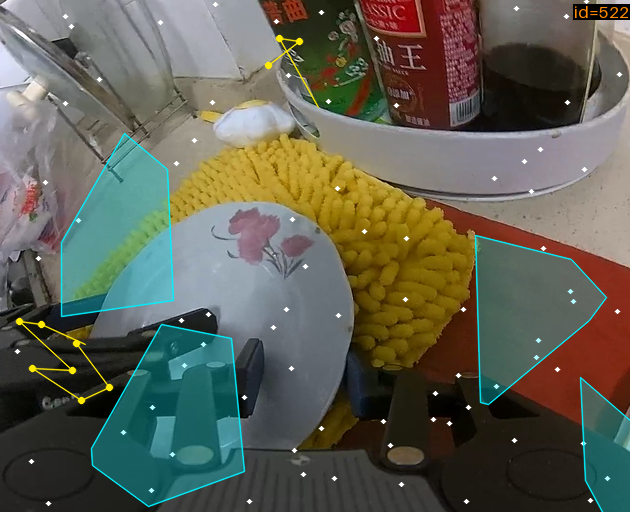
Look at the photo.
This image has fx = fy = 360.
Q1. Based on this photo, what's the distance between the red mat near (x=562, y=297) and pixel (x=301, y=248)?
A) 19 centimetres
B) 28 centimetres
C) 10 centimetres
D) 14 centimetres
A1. D

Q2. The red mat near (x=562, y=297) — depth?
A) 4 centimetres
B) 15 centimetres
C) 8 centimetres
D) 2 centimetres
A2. B

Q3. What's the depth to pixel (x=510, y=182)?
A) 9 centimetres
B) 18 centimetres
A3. B

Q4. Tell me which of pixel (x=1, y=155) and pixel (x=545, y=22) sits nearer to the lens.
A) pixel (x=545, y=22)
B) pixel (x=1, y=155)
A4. A

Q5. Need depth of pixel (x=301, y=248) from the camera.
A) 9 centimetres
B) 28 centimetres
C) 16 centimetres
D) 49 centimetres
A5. C

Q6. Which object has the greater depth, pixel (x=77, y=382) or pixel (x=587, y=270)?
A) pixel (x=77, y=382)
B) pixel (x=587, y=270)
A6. B

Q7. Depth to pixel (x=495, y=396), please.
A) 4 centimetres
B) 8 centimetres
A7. B

